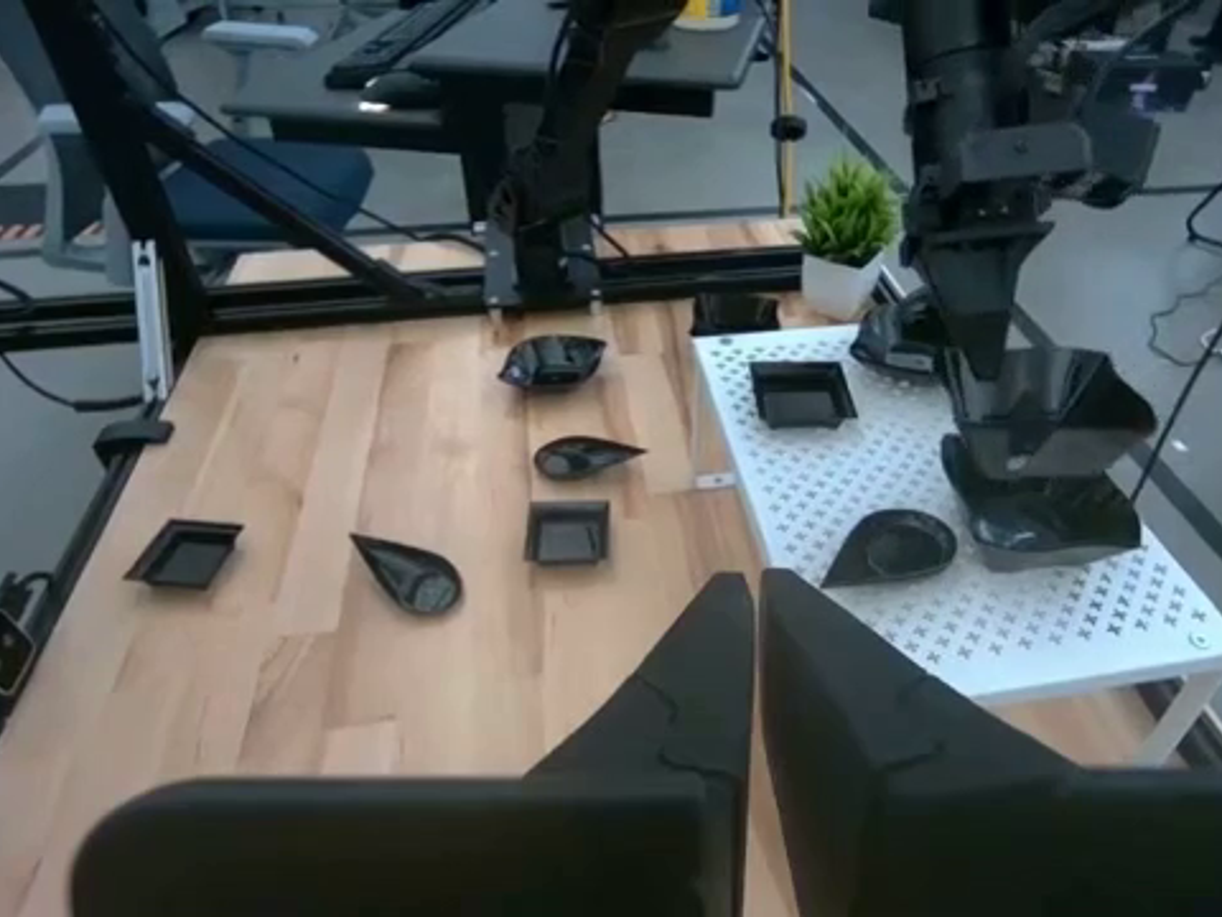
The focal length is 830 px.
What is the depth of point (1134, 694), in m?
0.531
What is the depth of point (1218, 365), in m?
2.482
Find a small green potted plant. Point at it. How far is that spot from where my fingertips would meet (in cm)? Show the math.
Where the fingertips would meet: pixel (759, 603), depth ≈ 10.9 cm
Small green potted plant: pixel (851, 205), depth ≈ 80.9 cm
Forward = object depth - fingertip depth = 80.9 - 10.9 = 70.0 cm
Right of the fingertips ≈ 15.8 cm
Down from the fingertips ≈ -27.1 cm
Distance = √(forward² + right² + down²) = √(70.0² + 15.8² + (-27.1)²) = 76.7 cm
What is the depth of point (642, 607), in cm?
58.8
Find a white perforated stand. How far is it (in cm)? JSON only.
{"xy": [1067, 632], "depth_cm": 40.7}
